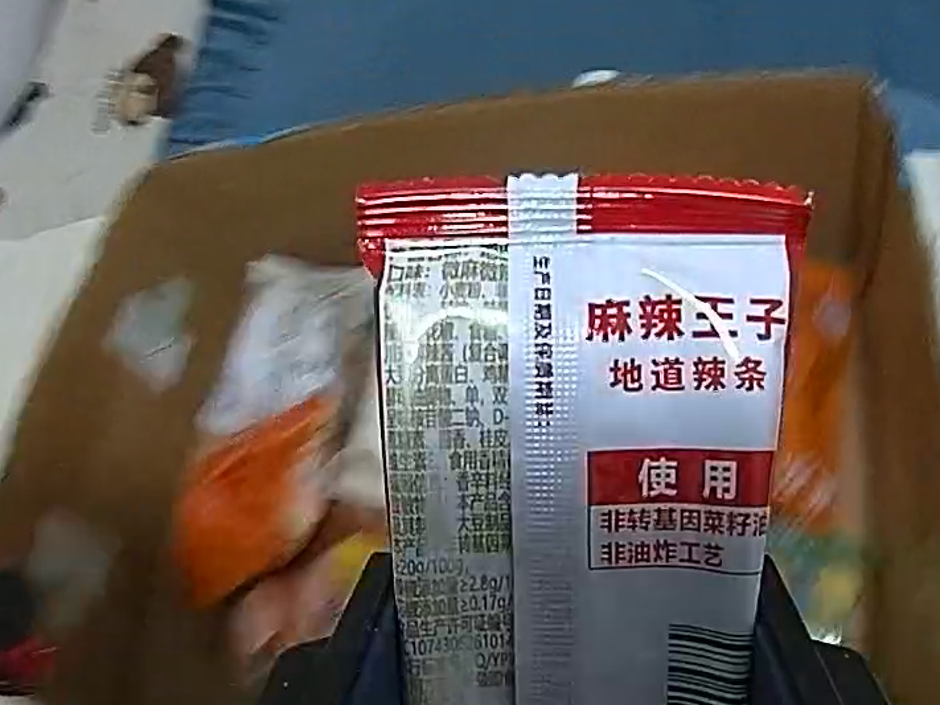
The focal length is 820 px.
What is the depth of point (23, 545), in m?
0.270
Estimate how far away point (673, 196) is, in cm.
9.7
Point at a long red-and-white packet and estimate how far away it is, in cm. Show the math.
Pixel: (585, 341)
Edges: (396, 587), (757, 585)
Apparent size = √((757 − 396)² + (587 − 585)²) = 361 px
Actual size ≈ 4.6 cm
Depth = focal length × actual size / apparent size = 820 × 4.6 / 361 = 10.4 cm
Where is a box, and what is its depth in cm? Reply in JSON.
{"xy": [99, 443], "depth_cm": 31.6}
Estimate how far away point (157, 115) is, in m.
1.033
